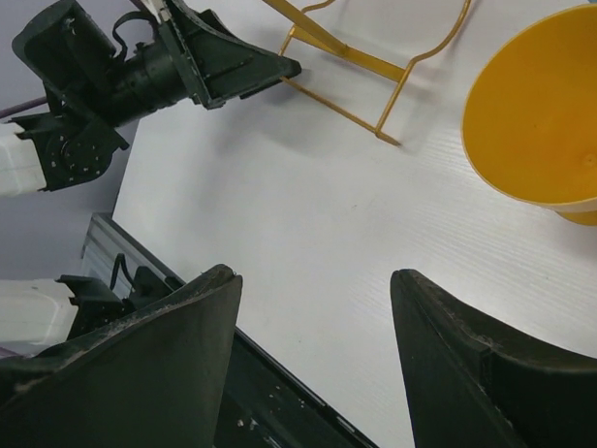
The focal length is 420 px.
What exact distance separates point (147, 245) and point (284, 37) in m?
0.373

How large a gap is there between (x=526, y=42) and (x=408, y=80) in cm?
21.8

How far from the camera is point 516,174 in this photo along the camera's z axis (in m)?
0.212

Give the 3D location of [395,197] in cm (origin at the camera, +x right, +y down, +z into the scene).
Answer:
(9.2, -2.5, 39.0)

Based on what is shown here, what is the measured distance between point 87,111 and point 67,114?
19mm

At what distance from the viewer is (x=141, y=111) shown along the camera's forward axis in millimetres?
432

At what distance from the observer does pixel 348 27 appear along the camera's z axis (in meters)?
0.440

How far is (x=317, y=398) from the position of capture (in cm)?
43.2

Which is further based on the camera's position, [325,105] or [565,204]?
[325,105]

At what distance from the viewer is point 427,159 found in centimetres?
37.2

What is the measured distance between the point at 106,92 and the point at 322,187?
23.0 centimetres

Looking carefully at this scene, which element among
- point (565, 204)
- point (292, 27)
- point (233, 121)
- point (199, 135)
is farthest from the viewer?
point (199, 135)

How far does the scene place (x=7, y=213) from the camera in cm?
67.5

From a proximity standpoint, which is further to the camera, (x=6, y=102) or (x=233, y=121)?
(x=6, y=102)

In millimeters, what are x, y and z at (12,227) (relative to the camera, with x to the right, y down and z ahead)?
(-456, 5, 687)

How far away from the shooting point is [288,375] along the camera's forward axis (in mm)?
458

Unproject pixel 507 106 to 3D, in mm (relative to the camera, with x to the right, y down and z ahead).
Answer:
(105, -59, 203)

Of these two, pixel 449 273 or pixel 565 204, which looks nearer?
pixel 565 204

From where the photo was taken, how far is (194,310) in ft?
0.332

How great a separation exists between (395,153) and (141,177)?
1.497ft

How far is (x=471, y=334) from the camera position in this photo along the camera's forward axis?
0.082 m

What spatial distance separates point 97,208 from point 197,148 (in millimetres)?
294

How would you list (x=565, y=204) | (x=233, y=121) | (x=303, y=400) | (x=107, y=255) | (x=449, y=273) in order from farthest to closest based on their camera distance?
(x=107, y=255), (x=233, y=121), (x=303, y=400), (x=449, y=273), (x=565, y=204)
